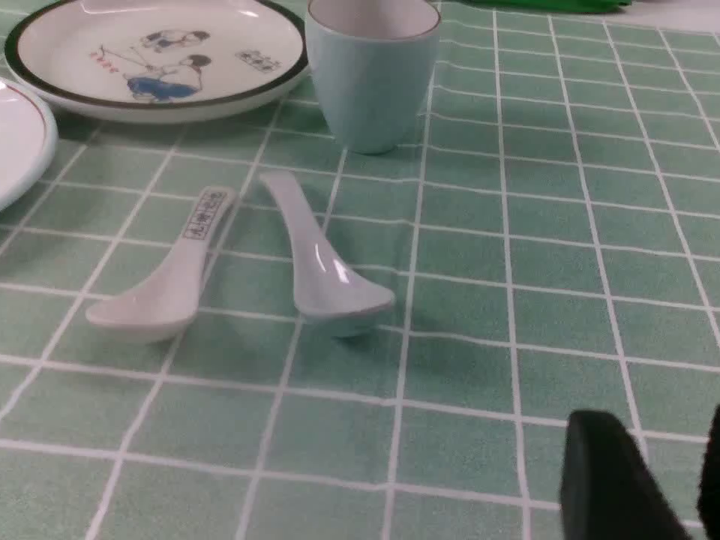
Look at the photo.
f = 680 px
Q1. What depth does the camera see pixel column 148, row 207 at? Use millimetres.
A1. 365 mm

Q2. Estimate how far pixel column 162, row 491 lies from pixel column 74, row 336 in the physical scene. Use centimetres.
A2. 8.8 cm

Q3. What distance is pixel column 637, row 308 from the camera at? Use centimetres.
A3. 32.5 cm

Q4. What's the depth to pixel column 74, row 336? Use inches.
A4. 11.7 in

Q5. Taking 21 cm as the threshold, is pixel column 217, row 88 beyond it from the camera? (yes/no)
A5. yes

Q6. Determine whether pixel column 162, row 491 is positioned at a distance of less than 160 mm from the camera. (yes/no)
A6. no

